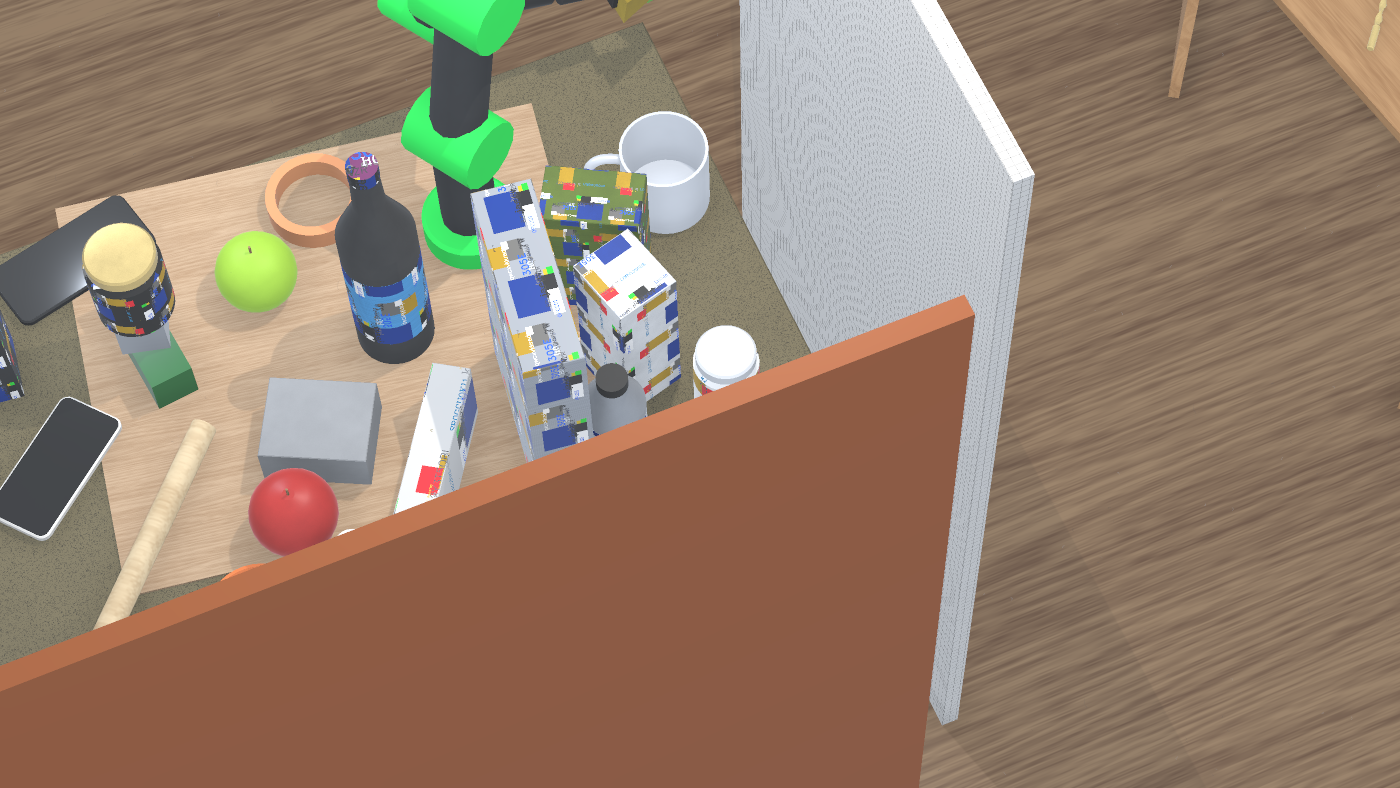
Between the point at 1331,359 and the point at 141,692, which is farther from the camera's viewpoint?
the point at 1331,359

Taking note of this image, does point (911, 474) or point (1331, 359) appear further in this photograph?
point (1331, 359)

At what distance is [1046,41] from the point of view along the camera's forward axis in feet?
13.57

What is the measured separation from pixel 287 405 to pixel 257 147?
3.782 feet

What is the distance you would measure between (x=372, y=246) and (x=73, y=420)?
14.72 inches

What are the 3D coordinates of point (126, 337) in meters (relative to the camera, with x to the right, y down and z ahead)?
(-0.548, -0.054, 3.001)

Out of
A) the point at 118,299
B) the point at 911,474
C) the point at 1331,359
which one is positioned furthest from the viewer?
the point at 1331,359

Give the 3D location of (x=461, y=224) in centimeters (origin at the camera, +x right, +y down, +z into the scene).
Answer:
(-23.3, -16.6, 307.6)

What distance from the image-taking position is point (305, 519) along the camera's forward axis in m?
2.91

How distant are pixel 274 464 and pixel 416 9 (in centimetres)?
46.3

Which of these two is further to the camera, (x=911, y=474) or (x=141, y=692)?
(x=911, y=474)

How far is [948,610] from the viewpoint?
135.21 inches

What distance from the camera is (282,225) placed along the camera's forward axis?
10.228 feet

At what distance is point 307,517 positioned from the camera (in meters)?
2.91

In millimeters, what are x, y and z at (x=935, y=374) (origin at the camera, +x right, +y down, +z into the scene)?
(191, -16, 2556)

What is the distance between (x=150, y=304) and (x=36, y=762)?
593mm

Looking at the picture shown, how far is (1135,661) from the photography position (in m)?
3.72

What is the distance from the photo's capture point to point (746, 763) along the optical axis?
3.13 m

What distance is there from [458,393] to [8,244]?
1269 millimetres

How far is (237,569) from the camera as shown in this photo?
2.95 meters

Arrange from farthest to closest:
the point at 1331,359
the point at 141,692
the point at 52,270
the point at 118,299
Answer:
the point at 1331,359
the point at 52,270
the point at 118,299
the point at 141,692

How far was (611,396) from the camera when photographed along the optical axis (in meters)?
2.89

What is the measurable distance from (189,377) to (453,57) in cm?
42.9
